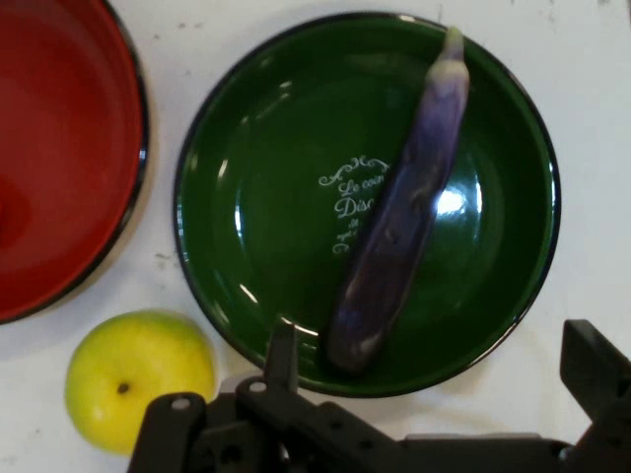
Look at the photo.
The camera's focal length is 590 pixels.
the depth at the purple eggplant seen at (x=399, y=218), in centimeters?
33.8 centimeters.
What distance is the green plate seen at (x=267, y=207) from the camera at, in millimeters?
383 millimeters.
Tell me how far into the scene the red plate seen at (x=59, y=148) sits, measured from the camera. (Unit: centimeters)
39.6 centimeters.
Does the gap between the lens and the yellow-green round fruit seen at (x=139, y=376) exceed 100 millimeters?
Yes.
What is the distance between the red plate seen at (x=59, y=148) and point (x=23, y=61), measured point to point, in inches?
2.5 inches.
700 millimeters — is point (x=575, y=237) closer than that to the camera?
Yes.
